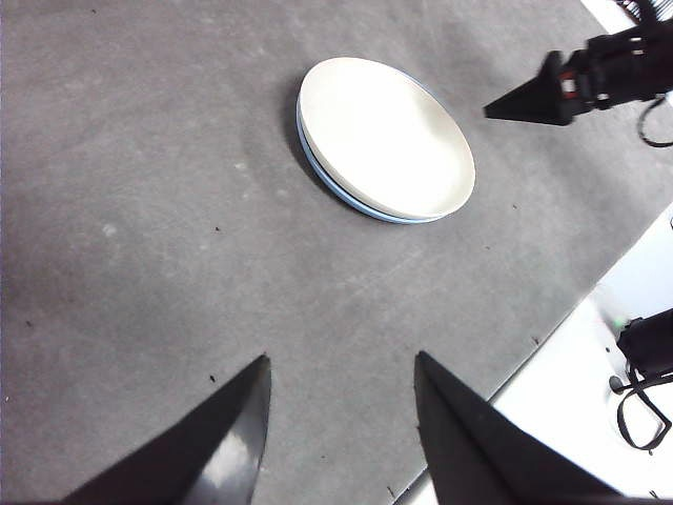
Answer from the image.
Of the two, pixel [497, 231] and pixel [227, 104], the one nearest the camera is pixel [227, 104].
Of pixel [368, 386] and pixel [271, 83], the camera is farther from pixel [271, 83].
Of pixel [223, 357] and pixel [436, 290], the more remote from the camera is pixel [436, 290].
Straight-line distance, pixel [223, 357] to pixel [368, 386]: 12.0 centimeters.
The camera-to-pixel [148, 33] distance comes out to 45.5 centimeters.
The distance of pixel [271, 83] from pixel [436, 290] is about 27.0 centimeters.
